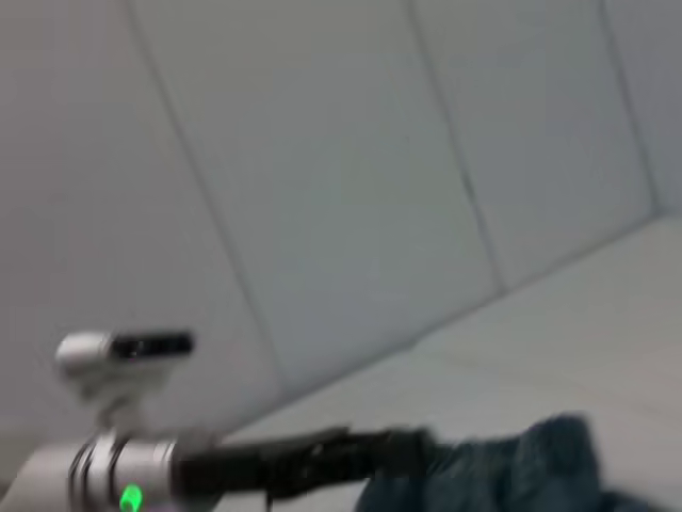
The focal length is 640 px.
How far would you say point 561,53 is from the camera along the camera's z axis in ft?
3.449

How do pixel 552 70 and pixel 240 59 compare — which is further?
pixel 552 70

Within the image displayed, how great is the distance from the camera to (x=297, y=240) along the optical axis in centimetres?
90.8

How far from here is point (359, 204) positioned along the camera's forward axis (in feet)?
3.084

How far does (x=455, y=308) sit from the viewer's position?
1.015 m

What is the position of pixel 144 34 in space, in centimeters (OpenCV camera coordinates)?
(-25.2, -27.7, 81.0)

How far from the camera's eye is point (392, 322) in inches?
38.37

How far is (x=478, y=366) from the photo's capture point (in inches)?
31.98

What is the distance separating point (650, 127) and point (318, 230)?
0.598 meters

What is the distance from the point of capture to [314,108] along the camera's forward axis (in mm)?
905

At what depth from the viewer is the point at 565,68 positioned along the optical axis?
3.467 feet

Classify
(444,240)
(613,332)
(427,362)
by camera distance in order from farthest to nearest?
1. (444,240)
2. (427,362)
3. (613,332)

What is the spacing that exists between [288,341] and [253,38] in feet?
1.364

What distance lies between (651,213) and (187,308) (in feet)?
2.689

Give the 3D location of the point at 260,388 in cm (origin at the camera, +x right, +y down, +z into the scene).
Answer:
(-12.2, 18.4, 90.5)

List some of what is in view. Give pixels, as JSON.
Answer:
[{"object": "shorts", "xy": [522, 469]}]

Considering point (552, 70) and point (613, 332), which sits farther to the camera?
point (552, 70)

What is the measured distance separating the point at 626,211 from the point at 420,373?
53.5 centimetres
